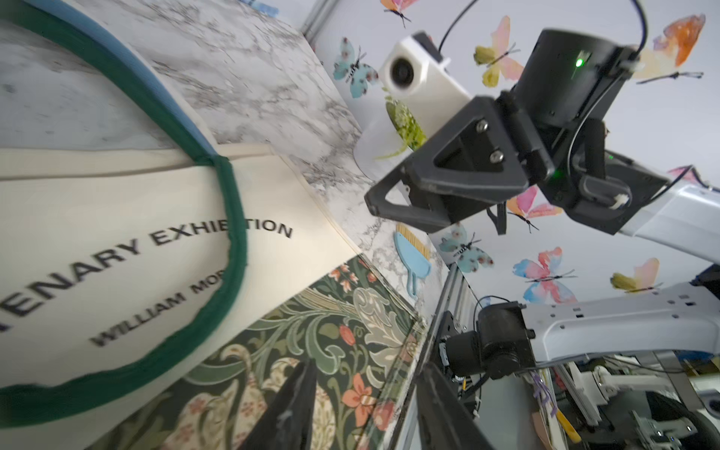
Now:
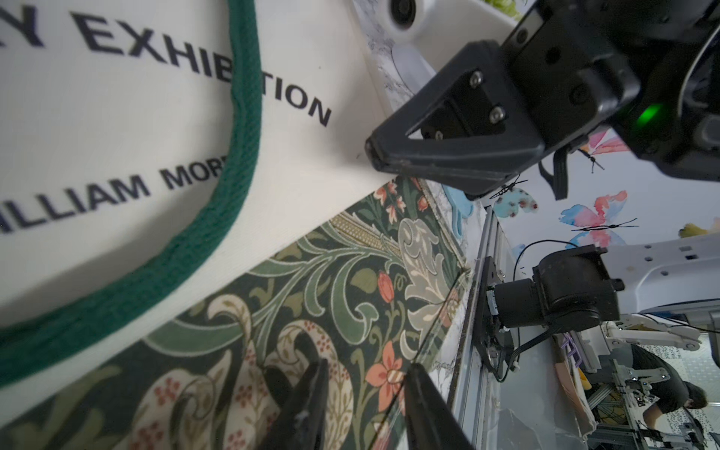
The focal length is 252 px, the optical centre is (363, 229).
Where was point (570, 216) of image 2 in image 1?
[521, 269]
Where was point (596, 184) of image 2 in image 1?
[536, 243]
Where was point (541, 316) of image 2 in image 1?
[479, 362]
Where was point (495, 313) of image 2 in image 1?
[446, 363]
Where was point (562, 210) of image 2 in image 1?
[514, 265]
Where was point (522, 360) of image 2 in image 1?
[484, 409]
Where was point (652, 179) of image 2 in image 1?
[577, 236]
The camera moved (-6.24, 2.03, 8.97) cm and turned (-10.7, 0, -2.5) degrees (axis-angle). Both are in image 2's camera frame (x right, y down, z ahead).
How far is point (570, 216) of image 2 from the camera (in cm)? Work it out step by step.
Match in image 1: (521, 269)
Lens distortion: small
With the camera's turn undone = (521, 269) rotated by (10.7, 0, 2.5) degrees = (518, 228)
Parallax in x = 518 - 570 = -52 px
Pixels from centre = 518 - 363 = 155 px
Depth = (focal length · move right - pixels from centre · move ahead) / parallax = (252 · (-6.24) - 155 · 8.97) / (-52) = (-1572.48 - 1390.35) / (-52) = -2962.83 / (-52) = 57.0 cm
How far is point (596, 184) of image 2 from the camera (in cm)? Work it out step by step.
Match in image 1: (536, 243)
Lens distortion: small
With the camera's turn undone = (536, 243) rotated by (10.7, 0, 2.5) degrees = (537, 203)
Parallax in x = 537 - 596 = -59 px
Pixels from centre = 537 - 363 = 174 px
Depth = (focal length · move right - pixels from centre · move ahead) / parallax = (252 · (-6.24) - 174 · 8.97) / (-59) = (-1572.48 - 1560.78) / (-59) = -3133.26 / (-59) = 53.1 cm
